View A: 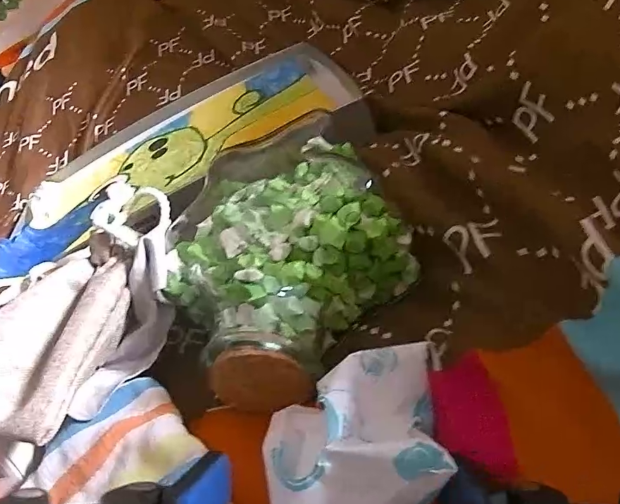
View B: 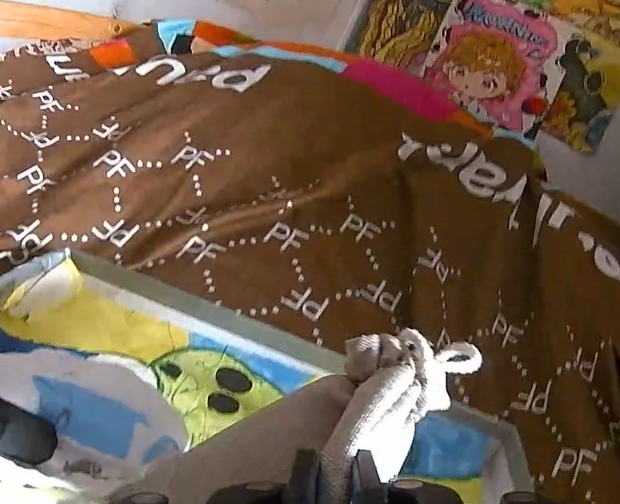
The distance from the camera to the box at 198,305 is 35.3 centimeters.
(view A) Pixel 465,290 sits 22.2 centimeters from the camera.
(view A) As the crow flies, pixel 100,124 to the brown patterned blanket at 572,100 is 56.9 centimeters.
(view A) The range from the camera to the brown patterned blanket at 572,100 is 25.3 centimeters.
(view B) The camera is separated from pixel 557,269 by 44.5 centimeters.
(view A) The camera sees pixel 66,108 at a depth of 66.3 centimeters.
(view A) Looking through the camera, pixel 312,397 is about 21.7 centimeters away.
